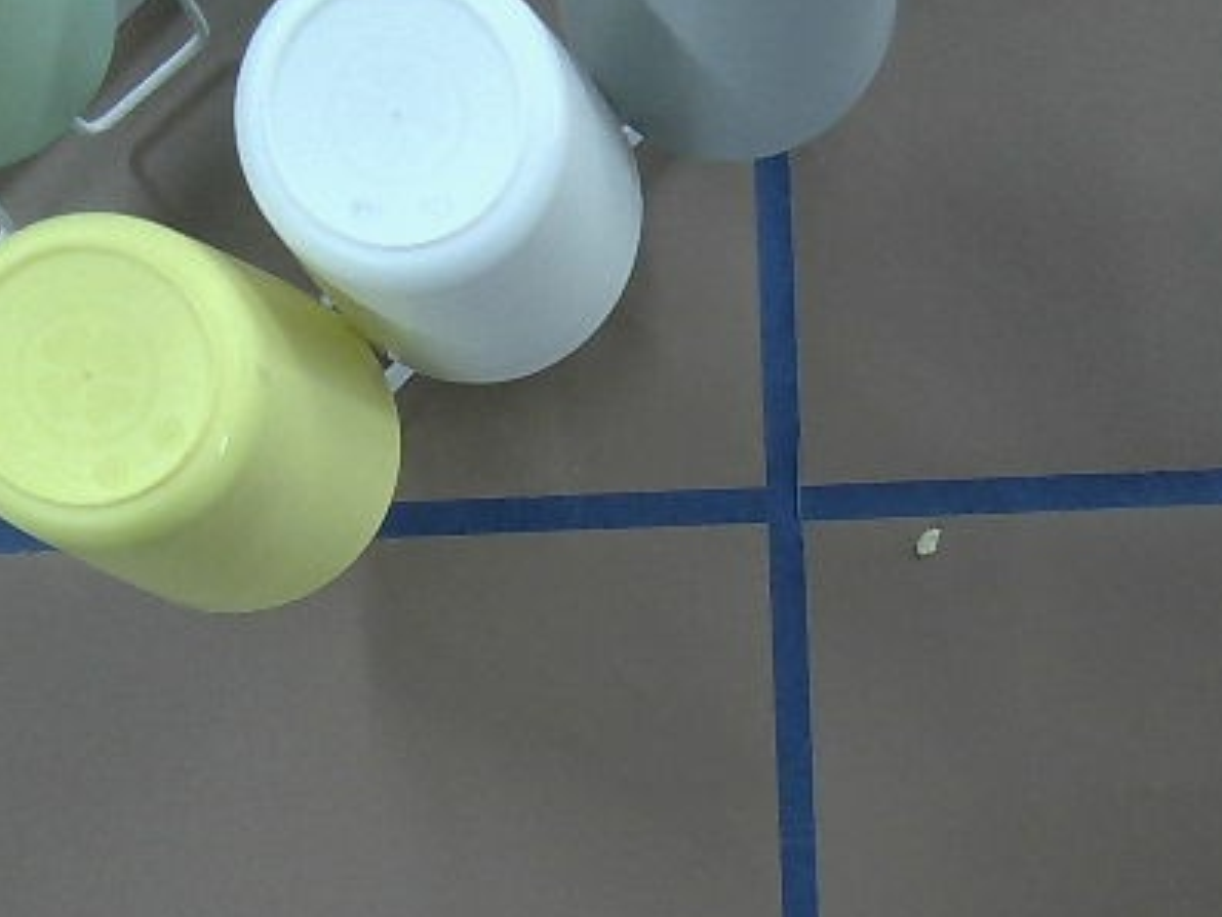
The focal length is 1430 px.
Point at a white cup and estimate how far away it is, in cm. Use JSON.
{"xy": [435, 158], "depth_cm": 24.3}
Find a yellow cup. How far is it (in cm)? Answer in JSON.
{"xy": [146, 398], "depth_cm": 24.1}
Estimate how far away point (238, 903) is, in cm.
39.8
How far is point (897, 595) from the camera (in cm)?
39.4
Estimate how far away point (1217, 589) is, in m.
0.39
